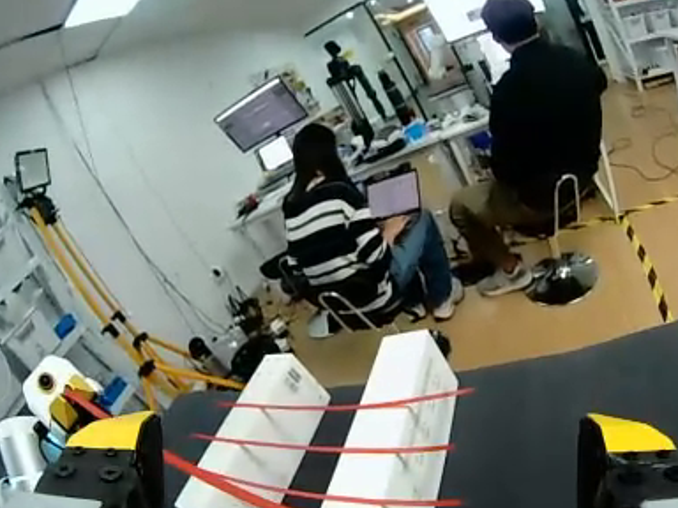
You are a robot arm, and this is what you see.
Which is further off, pixel (576, 14) or pixel (239, 369)?
pixel (576, 14)
Is it the case that pixel (371, 464) is closer to the camera than pixel (426, 171)? (yes/no)
Yes.
Estimate the distance from the camera to pixel (486, 122). Measure in cm.
155
Tell me whether pixel (451, 32) is closer to the camera than pixel (202, 177). (yes/no)
Yes.
